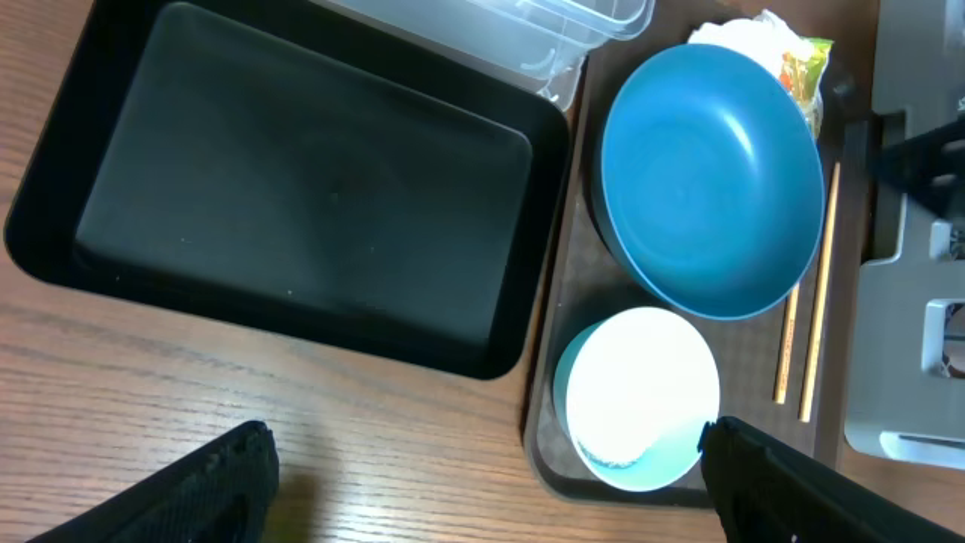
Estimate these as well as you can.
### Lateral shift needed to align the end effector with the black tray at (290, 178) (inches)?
left 4.8 inches

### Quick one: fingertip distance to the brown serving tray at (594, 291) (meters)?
about 0.284 meters

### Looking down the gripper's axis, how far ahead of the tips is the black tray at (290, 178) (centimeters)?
about 22.7 centimeters

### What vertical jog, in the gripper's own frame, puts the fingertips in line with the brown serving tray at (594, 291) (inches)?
down 4.0 inches

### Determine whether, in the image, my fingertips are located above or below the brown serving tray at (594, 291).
below

